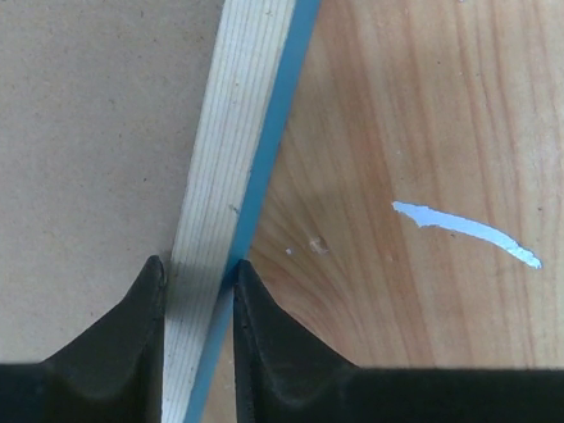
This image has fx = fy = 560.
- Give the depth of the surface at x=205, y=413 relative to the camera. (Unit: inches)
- Approx. 7.0 in
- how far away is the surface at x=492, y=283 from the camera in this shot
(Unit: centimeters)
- Approx. 13.5 cm
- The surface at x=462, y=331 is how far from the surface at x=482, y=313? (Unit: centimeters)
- Approx. 0.7 cm
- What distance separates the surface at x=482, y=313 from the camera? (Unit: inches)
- Approx. 5.5 in
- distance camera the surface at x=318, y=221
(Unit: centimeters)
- Approx. 14.1 cm
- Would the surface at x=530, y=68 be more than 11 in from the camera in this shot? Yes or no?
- No
